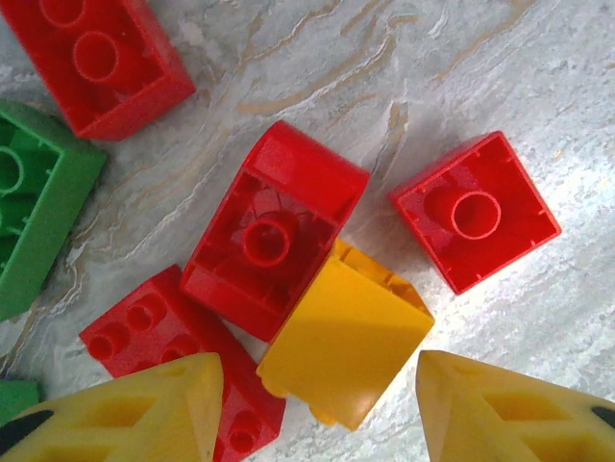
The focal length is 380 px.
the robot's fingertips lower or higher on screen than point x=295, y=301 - Lower
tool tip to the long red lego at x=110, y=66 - 3.9 in
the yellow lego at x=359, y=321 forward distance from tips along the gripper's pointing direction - 0.3 in
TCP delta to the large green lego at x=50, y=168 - Left: 3.2 in, up: 1.6 in and forward: 1.6 in
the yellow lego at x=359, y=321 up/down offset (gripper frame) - Up: 0.4 in
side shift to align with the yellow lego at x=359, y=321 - Right: 0.4 in
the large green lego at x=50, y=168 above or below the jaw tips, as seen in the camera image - Above
